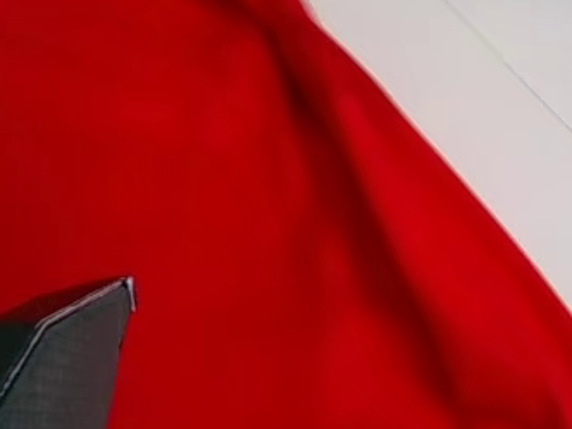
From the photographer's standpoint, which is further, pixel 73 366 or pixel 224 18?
pixel 224 18

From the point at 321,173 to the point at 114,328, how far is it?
6.02 inches

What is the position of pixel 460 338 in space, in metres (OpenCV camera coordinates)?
(0.055, 0.039, 0.207)

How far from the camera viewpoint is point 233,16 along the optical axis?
286mm

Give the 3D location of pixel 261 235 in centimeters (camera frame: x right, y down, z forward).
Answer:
(-0.7, 0.7, 21.8)

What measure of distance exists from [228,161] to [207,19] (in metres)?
0.08

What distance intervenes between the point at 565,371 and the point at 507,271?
0.138 ft

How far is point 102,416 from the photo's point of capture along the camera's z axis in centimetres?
9.3

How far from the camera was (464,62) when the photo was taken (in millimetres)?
339

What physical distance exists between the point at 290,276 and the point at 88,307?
12.7cm

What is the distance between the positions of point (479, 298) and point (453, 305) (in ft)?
0.04

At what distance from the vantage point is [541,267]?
0.843 feet

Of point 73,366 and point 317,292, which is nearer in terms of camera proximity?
point 73,366

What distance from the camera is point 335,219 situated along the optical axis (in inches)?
9.04

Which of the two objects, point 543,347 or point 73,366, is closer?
point 73,366

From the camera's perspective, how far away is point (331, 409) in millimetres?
183

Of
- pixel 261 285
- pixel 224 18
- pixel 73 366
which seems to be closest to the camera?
pixel 73 366

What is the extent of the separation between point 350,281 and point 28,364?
0.498ft

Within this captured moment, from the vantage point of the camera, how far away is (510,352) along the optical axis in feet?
0.69

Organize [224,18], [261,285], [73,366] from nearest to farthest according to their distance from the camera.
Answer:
[73,366], [261,285], [224,18]

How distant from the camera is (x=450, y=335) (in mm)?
207

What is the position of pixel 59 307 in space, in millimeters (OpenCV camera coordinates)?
(-26, 11, 81)

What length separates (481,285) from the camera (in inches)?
8.89
